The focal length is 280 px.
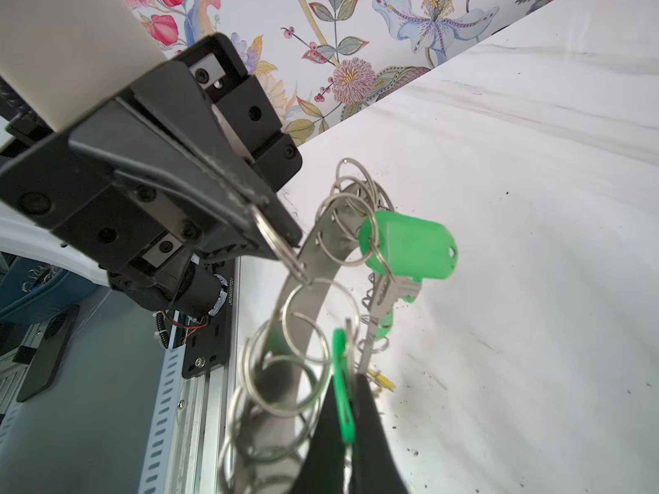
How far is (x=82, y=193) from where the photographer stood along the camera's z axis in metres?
0.105

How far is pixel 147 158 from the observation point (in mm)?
83

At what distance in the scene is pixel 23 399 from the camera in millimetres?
532

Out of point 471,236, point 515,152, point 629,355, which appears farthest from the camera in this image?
point 515,152

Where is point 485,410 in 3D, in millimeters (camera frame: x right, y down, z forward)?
(130, 127, 229)

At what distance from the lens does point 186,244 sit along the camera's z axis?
12.4 centimetres

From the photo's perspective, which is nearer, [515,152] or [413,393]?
[413,393]

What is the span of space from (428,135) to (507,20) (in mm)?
325

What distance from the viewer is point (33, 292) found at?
1.917 feet

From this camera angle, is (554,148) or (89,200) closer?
(89,200)

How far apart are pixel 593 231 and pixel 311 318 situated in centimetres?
31.0

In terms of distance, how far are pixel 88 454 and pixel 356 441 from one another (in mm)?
517

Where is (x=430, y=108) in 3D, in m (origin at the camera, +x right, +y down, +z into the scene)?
(0.168, -0.215, 0.443)

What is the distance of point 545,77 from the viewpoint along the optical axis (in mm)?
366

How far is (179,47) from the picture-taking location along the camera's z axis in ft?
1.556

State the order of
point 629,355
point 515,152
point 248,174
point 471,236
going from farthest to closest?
point 515,152 > point 471,236 > point 629,355 > point 248,174

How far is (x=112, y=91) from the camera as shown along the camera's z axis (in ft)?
0.374

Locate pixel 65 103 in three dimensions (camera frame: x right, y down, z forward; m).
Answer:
(-0.097, -0.050, 0.107)

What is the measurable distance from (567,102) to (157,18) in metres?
0.610

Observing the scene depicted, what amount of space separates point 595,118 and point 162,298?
54.8 cm

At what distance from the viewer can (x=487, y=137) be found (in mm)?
362

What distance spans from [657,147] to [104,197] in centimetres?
45.2

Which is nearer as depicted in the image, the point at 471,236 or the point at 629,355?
the point at 629,355
